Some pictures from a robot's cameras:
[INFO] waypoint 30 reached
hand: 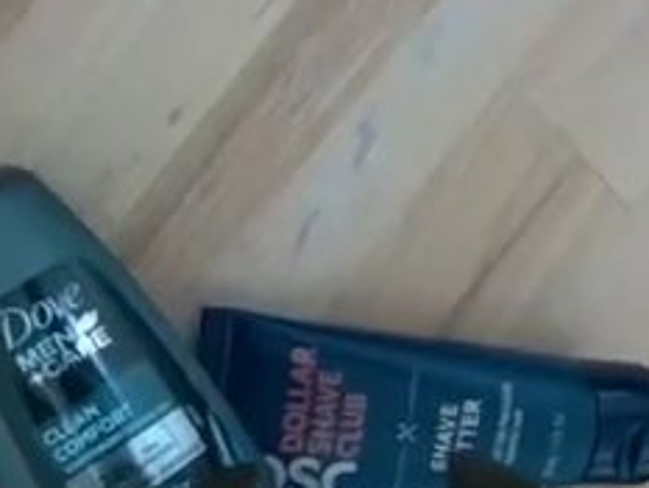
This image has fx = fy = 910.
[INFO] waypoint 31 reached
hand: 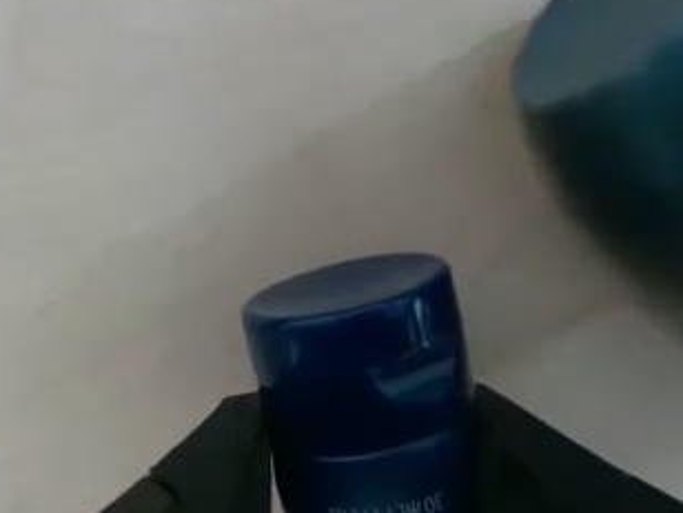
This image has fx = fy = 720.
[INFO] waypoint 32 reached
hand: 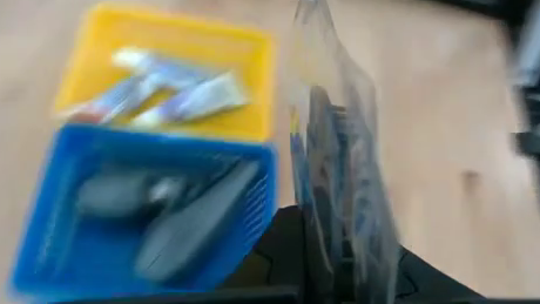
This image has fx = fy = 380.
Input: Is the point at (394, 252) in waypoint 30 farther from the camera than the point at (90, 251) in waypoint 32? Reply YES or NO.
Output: NO.
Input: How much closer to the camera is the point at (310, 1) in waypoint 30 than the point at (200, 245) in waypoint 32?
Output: 6.5cm.
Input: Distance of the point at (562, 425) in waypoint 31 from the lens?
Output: 11.7cm.
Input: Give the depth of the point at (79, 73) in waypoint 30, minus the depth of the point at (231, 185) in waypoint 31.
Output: 5.9cm.
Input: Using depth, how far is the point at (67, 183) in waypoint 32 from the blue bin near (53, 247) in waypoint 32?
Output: 4.2cm.
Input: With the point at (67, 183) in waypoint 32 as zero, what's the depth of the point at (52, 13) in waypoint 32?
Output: 10.1cm.
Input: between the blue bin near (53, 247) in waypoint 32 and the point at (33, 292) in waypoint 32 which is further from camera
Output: The blue bin near (53, 247) in waypoint 32.
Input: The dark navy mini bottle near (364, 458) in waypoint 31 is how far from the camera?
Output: 8.5cm.
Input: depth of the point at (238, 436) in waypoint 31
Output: 8.5cm.
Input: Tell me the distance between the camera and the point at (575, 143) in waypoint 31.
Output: 8.3cm.
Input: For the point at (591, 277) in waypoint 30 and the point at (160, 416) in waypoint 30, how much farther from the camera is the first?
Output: 6.8cm.
